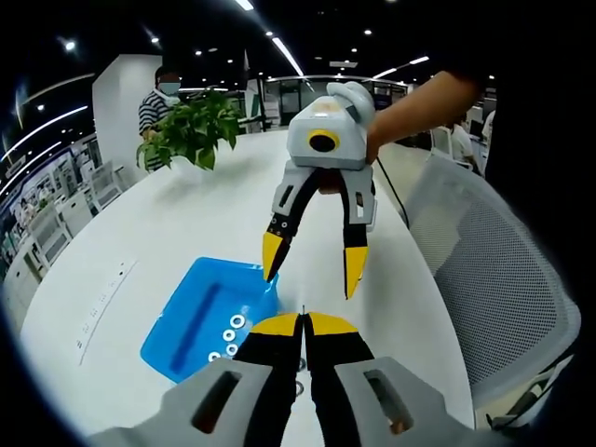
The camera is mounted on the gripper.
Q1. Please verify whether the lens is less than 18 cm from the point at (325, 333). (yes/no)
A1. Yes

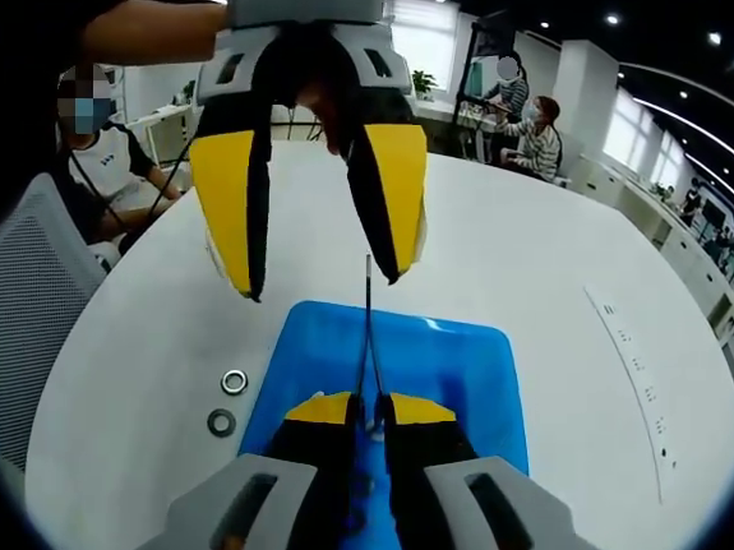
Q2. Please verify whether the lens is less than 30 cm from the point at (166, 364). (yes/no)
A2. Yes

